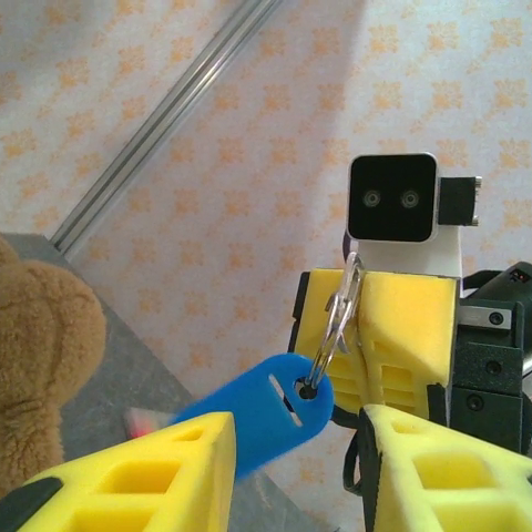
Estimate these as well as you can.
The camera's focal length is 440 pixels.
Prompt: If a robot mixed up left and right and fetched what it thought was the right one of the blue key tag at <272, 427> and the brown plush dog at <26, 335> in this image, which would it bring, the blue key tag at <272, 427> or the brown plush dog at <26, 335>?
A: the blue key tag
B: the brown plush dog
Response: B

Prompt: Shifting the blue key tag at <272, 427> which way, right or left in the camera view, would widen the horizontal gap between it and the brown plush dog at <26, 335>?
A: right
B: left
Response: A

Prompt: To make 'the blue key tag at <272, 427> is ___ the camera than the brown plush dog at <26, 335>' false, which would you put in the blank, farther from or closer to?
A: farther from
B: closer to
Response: A

